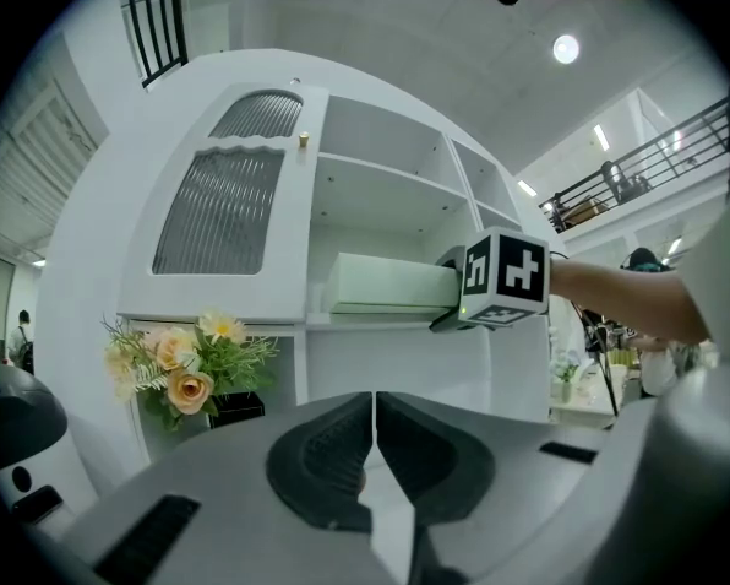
depth excess of the spot at <354, 184> over the white cabinet shelf seen at <376, 319> = 12.8 cm
depth excess of the spot at <330, 227> over the spot at <379, 424> = 45.4 cm
depth excess of the spot at <245, 226> over the spot at <224, 386> = 9.1 cm
depth excess of the spot at <403, 221> over the spot at <250, 399> = 29.4 cm
the spot at <379, 424> / the white cabinet shelf seen at <376, 319> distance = 17.8 cm
spatial distance the spot at <330, 227> to the spot at <354, 184> = 18.2 cm
the spot at <403, 221> to the spot at <245, 226> straight line = 44.0 cm
